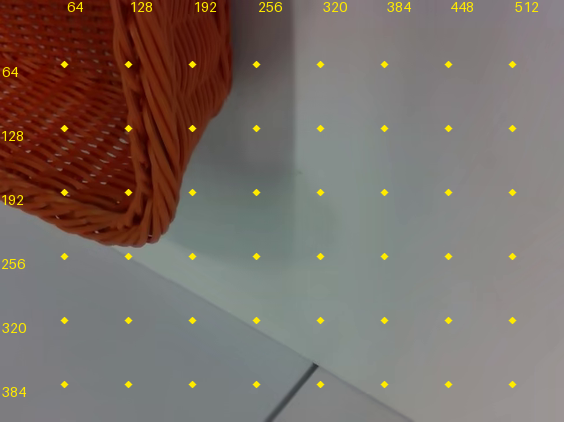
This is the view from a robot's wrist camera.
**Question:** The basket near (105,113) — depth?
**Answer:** The basket near (105,113) sits about 31.2 cm away.

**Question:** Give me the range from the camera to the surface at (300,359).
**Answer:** It's 34.8 cm away.

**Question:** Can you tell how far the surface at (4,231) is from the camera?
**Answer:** It's about 47.5 cm away.

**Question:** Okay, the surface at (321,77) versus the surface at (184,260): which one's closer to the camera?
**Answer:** The closer one is the surface at (321,77).

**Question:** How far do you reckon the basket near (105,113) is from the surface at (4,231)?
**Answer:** 22.9 cm or so.

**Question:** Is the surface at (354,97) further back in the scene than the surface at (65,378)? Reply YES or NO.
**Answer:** NO

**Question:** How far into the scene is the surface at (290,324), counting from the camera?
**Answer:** Close to 34.1 cm.

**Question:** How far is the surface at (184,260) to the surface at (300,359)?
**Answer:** Best guess: 10.9 cm.

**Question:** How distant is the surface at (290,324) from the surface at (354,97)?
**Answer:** Estimated: 16.8 cm.

